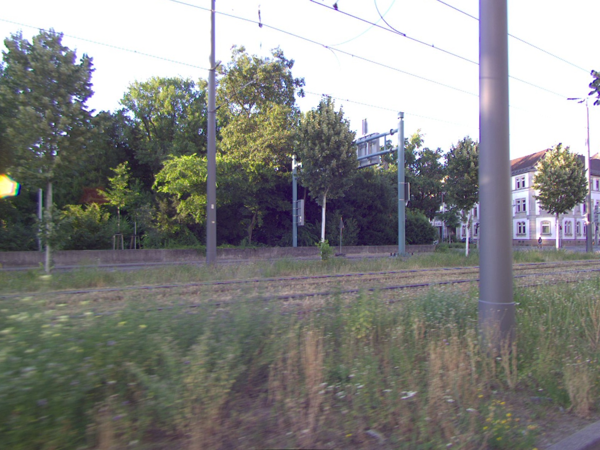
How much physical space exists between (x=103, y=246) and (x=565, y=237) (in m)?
66.9

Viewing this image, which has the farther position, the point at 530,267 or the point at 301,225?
the point at 301,225

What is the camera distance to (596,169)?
66.6 m

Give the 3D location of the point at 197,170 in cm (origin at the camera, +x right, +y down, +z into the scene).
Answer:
(-698, -353, 2499)

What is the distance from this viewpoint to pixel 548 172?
26.0 metres

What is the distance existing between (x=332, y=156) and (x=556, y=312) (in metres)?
10.7

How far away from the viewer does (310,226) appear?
104 feet

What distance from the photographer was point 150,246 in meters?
22.6

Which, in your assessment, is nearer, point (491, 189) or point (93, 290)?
point (491, 189)

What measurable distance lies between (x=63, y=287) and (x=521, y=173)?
228 ft

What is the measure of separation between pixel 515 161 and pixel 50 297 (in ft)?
255

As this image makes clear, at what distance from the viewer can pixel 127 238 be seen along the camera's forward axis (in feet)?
97.0

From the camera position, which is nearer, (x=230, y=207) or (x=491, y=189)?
(x=491, y=189)

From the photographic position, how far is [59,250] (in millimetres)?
20198

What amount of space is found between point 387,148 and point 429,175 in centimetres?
4570

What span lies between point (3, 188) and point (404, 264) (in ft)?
71.1

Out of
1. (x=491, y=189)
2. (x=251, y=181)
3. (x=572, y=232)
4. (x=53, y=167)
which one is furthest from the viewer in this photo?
(x=572, y=232)

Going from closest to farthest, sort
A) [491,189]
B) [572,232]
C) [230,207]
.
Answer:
[491,189] < [230,207] < [572,232]

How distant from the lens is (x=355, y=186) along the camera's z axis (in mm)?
32571

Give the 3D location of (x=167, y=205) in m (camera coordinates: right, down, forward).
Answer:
(-9.67, -1.39, 26.99)

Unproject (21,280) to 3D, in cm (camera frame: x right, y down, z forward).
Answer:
(-754, 144, 993)

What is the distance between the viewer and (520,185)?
62685 mm

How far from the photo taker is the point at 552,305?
593 centimetres
